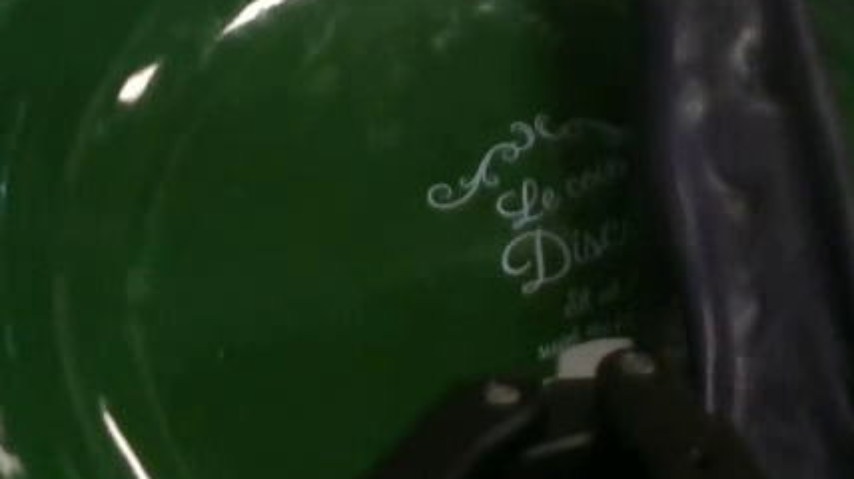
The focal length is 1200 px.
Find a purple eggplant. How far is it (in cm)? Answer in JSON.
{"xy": [753, 196], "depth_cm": 17.3}
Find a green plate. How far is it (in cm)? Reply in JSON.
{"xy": [274, 158], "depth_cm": 22.5}
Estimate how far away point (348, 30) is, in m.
0.244
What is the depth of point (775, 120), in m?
0.179
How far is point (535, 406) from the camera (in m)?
0.133
